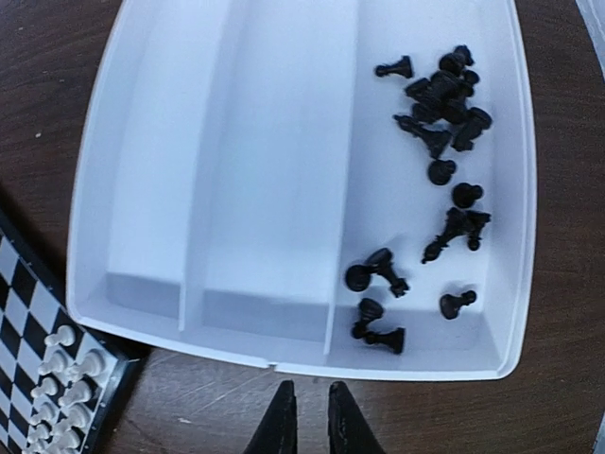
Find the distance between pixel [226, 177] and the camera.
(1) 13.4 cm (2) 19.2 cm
2
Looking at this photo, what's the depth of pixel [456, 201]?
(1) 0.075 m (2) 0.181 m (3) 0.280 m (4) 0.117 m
2
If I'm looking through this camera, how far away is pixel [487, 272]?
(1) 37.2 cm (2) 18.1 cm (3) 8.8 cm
2
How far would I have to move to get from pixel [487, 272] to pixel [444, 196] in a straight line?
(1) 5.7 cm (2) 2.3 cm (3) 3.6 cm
1
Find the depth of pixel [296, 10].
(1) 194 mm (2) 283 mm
1
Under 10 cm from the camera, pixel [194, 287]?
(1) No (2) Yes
1
